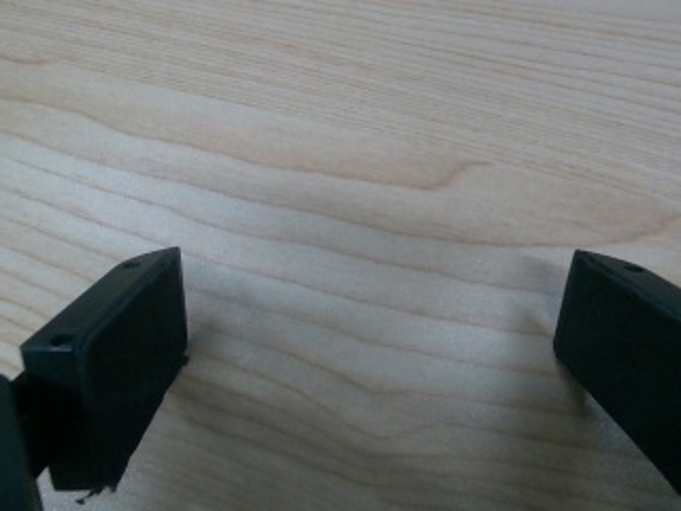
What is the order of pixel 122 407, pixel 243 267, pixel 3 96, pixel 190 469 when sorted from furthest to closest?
1. pixel 3 96
2. pixel 243 267
3. pixel 190 469
4. pixel 122 407

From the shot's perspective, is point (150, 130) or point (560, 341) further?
point (150, 130)

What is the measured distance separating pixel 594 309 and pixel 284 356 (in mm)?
61

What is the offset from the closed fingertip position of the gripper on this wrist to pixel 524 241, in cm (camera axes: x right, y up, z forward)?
(4.0, 1.0, 0.2)

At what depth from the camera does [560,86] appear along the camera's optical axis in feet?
0.458

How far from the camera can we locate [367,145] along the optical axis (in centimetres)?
12.7

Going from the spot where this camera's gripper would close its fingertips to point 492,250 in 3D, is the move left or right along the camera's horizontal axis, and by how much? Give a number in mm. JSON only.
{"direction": "right", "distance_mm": 32}

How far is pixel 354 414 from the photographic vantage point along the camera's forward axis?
3.74 inches

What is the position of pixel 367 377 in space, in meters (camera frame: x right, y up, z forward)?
(0.006, -0.026, 0.098)

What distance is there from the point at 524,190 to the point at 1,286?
0.131 metres

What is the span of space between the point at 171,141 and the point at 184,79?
0.024 meters

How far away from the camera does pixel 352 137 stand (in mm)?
129

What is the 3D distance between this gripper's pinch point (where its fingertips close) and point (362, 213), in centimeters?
1.7

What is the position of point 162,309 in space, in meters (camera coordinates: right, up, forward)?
(-0.031, -0.009, 0.079)

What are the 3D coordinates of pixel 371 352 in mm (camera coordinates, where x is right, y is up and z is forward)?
(7, -21, 101)

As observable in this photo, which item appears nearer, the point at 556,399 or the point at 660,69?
the point at 556,399

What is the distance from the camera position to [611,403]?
0.077m

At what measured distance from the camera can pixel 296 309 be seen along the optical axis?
10.5 centimetres

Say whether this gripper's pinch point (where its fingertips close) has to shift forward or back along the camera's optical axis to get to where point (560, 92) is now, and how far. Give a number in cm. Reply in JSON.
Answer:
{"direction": "forward", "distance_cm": 2.6}

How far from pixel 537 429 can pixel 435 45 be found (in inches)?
4.51

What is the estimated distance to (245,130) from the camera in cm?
12.9

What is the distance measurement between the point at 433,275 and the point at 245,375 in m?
0.048

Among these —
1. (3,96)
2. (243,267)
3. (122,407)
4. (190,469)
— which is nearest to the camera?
(122,407)

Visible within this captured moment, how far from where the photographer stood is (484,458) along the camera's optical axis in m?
0.092

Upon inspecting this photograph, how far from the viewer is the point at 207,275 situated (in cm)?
10.8

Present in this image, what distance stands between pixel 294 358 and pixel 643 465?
0.237 ft

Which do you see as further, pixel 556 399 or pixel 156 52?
pixel 156 52
